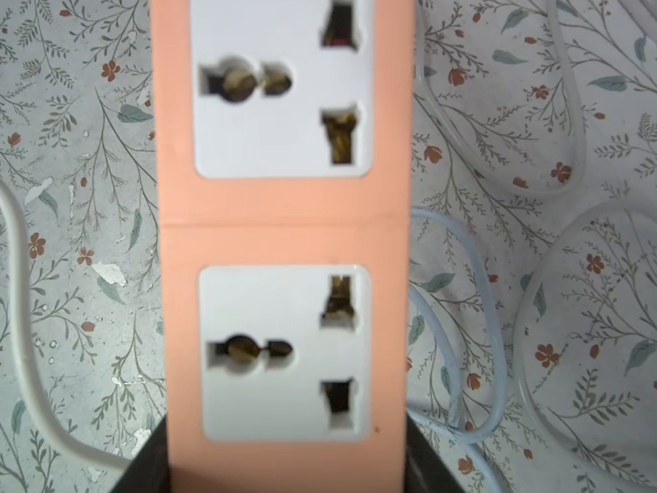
The image puts pixel <338, 239> at a depth of 7 cm.
The image puts pixel <379, 22> at a depth of 7 cm.
The direct distance between pixel <594, 433> and pixel <338, 239> works out to 31 cm.
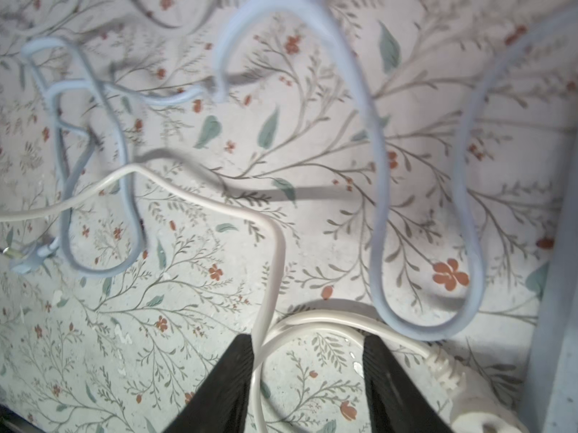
The image puts pixel <206, 116> at a depth of 22 cm.
The image puts pixel <43, 30> at a depth of 32 cm.
The direct distance between pixel <360, 318> and pixel <372, 274> works out to 3 cm.
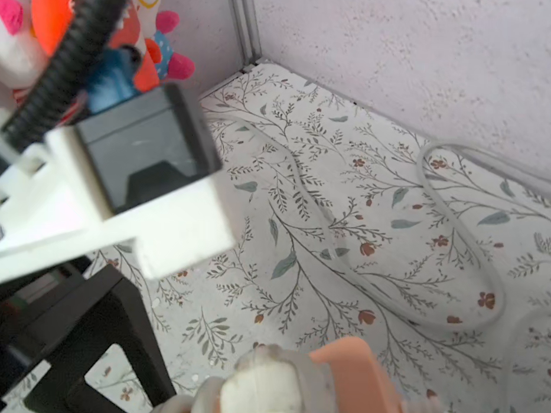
The image puts pixel <343, 33> at a depth of 58 cm.
The image puts pixel <514, 10> at a depth of 40 cm.
The direct distance between pixel <514, 10> and pixel <153, 390> works out to 44 cm.
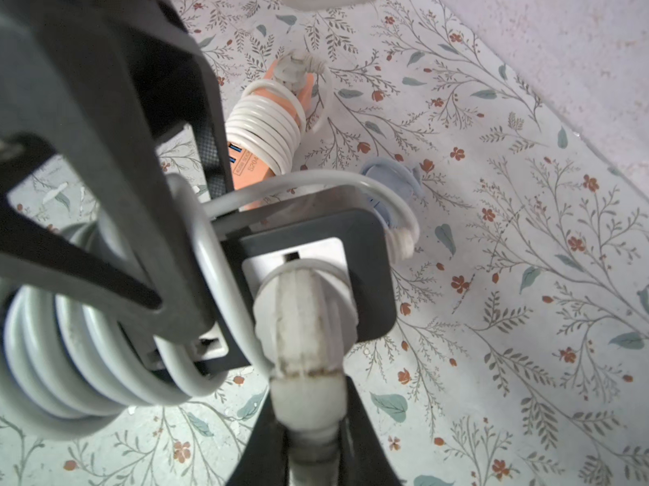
The image puts pixel <457, 280> at a depth of 28 cm.
The image puts pixel <581, 446> at a depth of 24 cm.
The direct distance between pixel <581, 446> and pixel <251, 276> works out to 32 cm.
